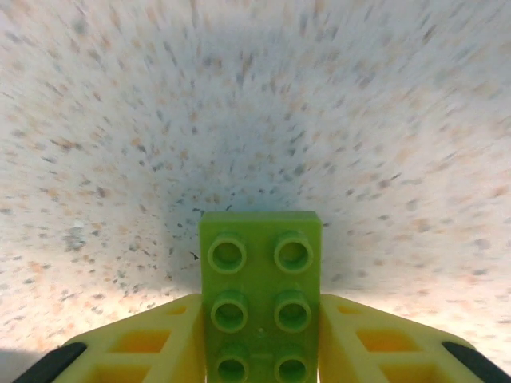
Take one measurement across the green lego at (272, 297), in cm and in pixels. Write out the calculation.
Real span ≈ 3.3 cm
Edges: (202, 297), (320, 297)
Span in pixels = 320 - 202 = 118 px
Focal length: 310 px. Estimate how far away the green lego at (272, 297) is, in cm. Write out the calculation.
Distance = focal length · real span / span in pixels = 310 · 3.3 / 118 = 8.7 cm
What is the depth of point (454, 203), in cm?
10.8
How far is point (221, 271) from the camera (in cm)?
8.4
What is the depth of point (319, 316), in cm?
8.4
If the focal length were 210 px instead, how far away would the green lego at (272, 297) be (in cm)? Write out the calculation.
Distance = focal length · real span / span in pixels = 210 · 3.3 / 118 = 5.9 cm
